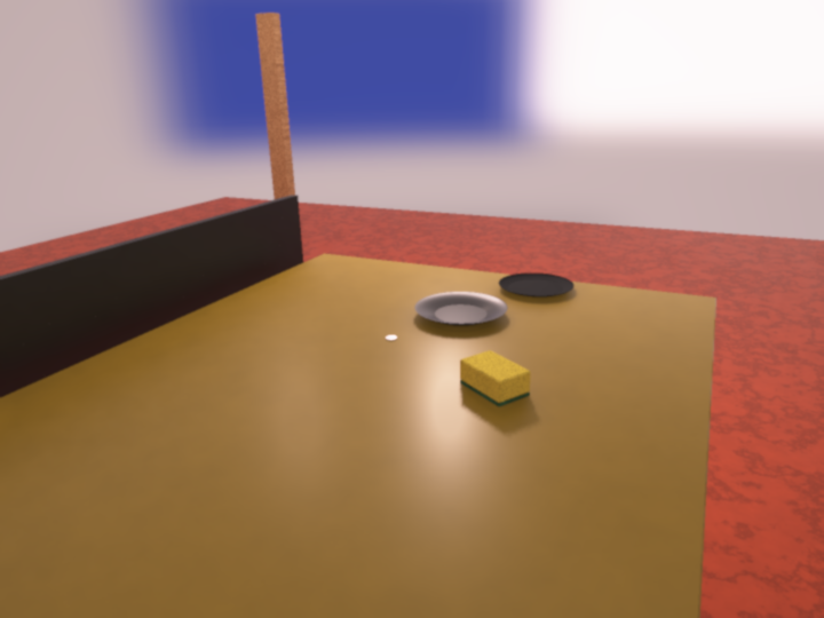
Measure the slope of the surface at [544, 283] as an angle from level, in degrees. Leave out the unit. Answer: 2
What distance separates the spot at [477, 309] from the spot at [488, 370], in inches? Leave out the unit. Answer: 13.5
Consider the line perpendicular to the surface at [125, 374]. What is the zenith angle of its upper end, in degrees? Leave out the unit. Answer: 0
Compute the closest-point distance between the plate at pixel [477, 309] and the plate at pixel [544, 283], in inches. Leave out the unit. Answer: 2.4
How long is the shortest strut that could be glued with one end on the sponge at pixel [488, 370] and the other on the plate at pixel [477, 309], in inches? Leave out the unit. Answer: 6.5
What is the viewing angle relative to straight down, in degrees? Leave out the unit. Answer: 70
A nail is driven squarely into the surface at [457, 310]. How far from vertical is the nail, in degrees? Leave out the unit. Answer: 0
